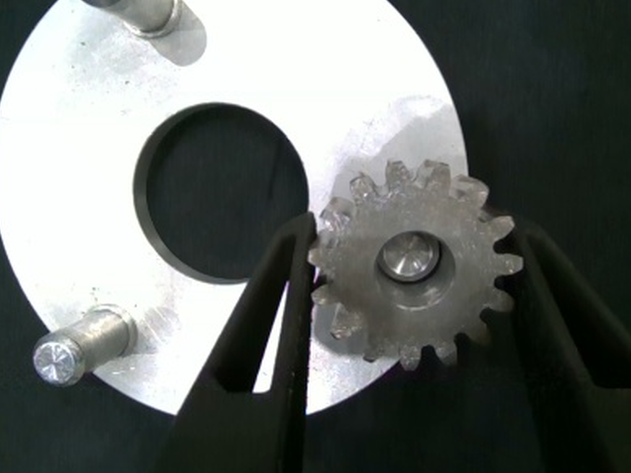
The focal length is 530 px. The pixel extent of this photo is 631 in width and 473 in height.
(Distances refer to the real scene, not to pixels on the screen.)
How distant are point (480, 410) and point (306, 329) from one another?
87 mm

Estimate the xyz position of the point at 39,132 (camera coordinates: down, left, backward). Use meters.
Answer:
(-0.030, 0.079, -0.158)

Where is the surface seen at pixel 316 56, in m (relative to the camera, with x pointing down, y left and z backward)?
(-0.048, -0.001, -0.142)

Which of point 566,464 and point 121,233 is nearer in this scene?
point 566,464

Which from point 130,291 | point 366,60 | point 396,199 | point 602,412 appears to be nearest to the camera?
point 602,412

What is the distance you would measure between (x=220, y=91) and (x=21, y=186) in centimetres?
6.6

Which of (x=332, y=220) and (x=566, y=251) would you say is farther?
(x=566, y=251)

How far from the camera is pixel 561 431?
0.079m

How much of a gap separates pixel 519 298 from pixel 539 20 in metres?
0.081

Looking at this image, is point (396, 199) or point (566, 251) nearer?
point (396, 199)

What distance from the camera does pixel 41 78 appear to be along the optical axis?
156 millimetres

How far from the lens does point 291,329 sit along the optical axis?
8.7 centimetres

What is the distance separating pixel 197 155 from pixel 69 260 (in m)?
0.050

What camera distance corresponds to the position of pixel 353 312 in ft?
0.343

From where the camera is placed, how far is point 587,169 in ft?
0.459

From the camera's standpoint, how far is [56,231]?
0.162m

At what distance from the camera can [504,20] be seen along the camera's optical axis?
5.46 inches

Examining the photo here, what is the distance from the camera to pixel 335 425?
0.531 ft

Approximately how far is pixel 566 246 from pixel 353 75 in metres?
0.076

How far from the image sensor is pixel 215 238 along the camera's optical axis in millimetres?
160

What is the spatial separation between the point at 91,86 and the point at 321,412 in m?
0.116

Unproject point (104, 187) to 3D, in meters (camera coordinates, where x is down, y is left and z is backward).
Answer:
(-0.014, 0.060, -0.158)

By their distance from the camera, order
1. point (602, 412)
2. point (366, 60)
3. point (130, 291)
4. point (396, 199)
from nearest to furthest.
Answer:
point (602, 412) < point (396, 199) < point (366, 60) < point (130, 291)
